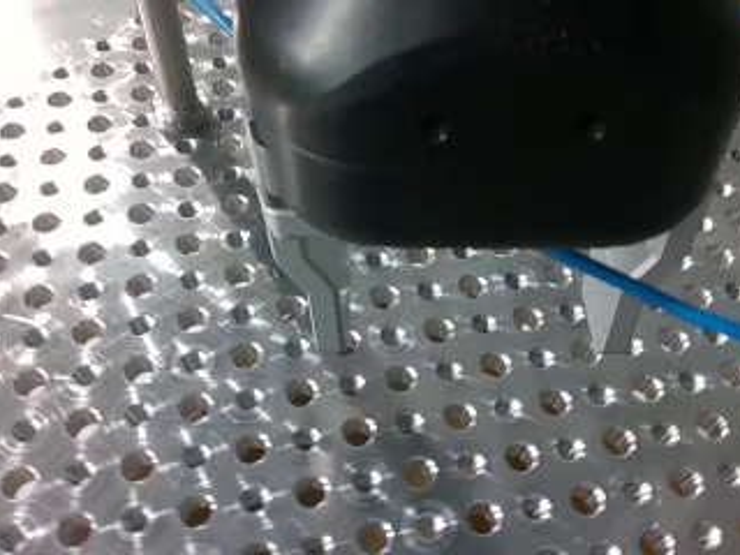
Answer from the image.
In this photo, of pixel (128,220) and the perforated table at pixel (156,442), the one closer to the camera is the perforated table at pixel (156,442).
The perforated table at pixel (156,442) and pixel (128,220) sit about 0.077 m from each other.
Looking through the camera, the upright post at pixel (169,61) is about 0.232 m away.
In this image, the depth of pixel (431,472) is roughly 0.185 m.
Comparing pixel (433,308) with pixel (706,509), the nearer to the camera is pixel (706,509).
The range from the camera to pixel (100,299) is 0.213 m.
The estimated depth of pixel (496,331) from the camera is 0.210 m.
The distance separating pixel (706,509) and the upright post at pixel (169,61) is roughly 0.208 m.
